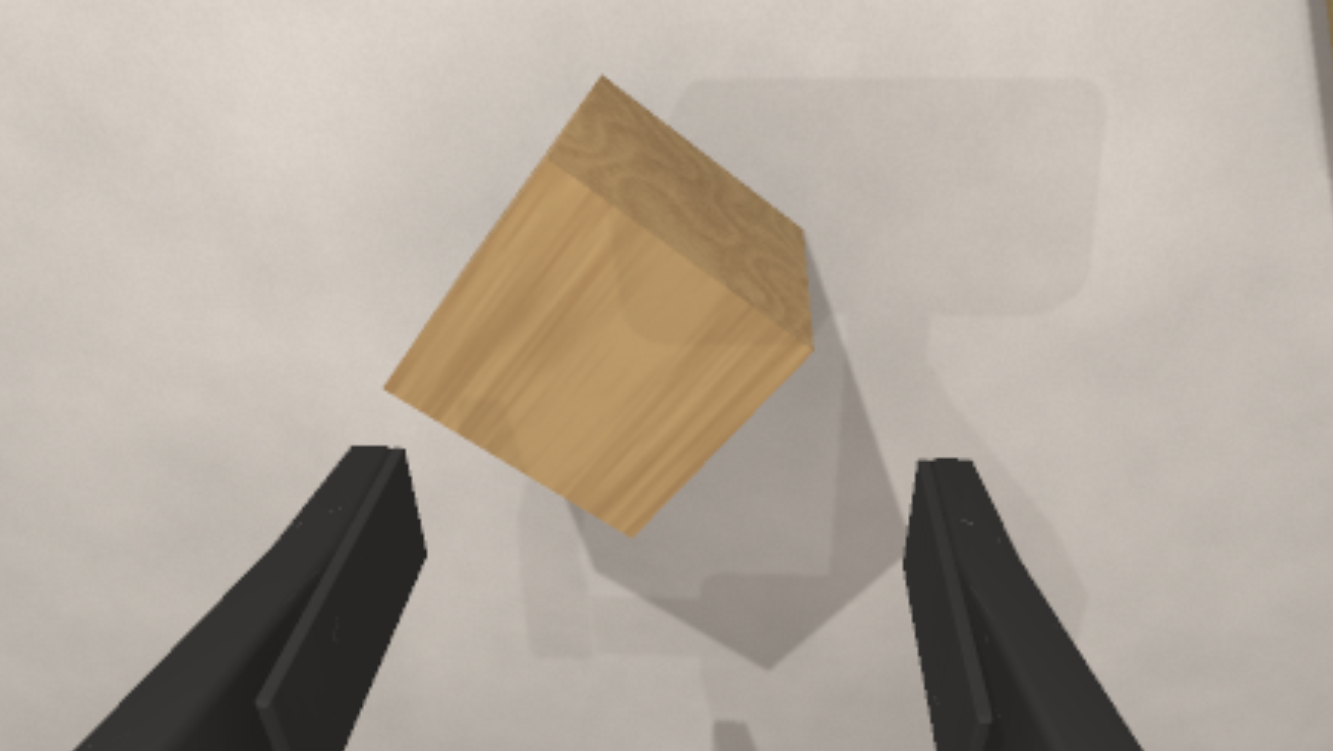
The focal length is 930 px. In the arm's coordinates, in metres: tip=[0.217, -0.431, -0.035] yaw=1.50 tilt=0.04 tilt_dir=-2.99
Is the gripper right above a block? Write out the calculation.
Block: pixel (617, 315)
Going straight down, the gripper lands at: (683, 378)
Error right in the picture ≈ -0.010 m
Error up in the picture ≈ 0.010 m
Picture right, in the arm's axes = (cos(yaw), sin(yaw)) = (cos(1.50), sin(1.50)) = (0.071, 0.997)
Picture up, in the arm's axes = (-sin(yaw), cos(yaw)) = (-0.997, 0.071)
Move = error right × picture right + error up × picture up = -0.010 × (0.071, 0.997) + 0.010 × (-0.997, 0.071) = (-0.011, -0.009) m
Goal = tip + move = (0.217, -0.431) + (-0.011, -0.009) = (0.206, -0.440) m
Distance to move = √((-0.011)² + (-0.009)²) = 0.014 m
Lined up (within 0.02 m)? 0.014 < 0.02, so yes
